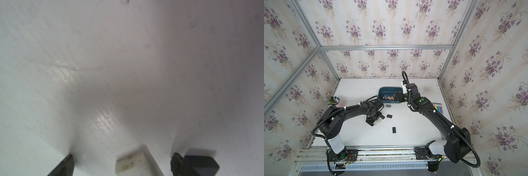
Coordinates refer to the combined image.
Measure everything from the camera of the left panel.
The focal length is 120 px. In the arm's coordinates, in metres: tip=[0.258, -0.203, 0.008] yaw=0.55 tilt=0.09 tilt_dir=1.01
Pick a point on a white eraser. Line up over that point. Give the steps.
White eraser: pixel (139, 175)
Going straight down, the gripper lands at: (123, 159)
Offset right in the image: about 0.012 m
Offset up in the image: about -0.009 m
Image right, in the arm's axes = (cos(yaw), sin(yaw)) = (cos(0.55), sin(0.55)) = (0.853, 0.523)
Image up, in the arm's axes = (-sin(yaw), cos(yaw)) = (-0.523, 0.853)
Move = offset right * image right + offset up * image up = 0.012 * (0.853, 0.523) + (-0.009) * (-0.523, 0.853) = (0.015, -0.001) m
Target = tip + move = (0.258, -0.203) + (0.015, -0.001) = (0.273, -0.204) m
Distance to move = sqrt(0.015^2 + (-0.001)^2) = 0.015 m
Lined up to begin with (within 0.02 m)? 0.015 < 0.02, so yes
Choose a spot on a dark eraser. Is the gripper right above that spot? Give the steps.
Dark eraser: pixel (203, 166)
Going straight down, the gripper lands at: (123, 159)
Offset right in the image: about 0.062 m
Offset up in the image: about -0.003 m
Image right, in the arm's axes = (cos(yaw), sin(yaw)) = (cos(0.55), sin(0.55)) = (0.853, 0.523)
Image up, in the arm's axes = (-sin(yaw), cos(yaw)) = (-0.523, 0.853)
Move = offset right * image right + offset up * image up = 0.062 * (0.853, 0.523) + (-0.003) * (-0.523, 0.853) = (0.054, 0.030) m
Target = tip + move = (0.258, -0.203) + (0.054, 0.030) = (0.312, -0.173) m
Distance to move = sqrt(0.054^2 + 0.030^2) = 0.062 m
Lined up (within 0.02 m)? 0.062 >= 0.02, so no
